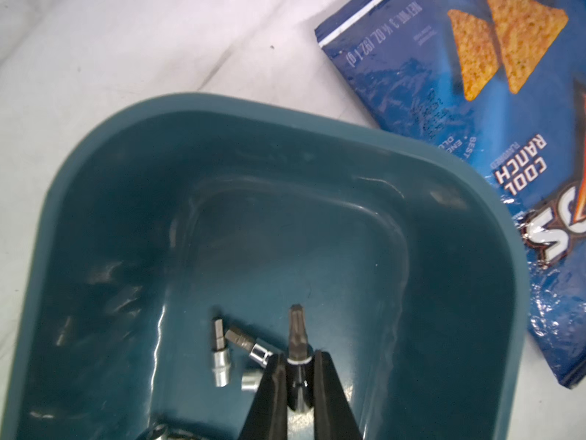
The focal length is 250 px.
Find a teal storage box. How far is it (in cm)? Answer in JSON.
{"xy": [311, 126], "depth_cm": 8.0}
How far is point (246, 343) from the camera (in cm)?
13.6
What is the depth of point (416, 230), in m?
0.134
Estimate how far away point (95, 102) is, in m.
0.131
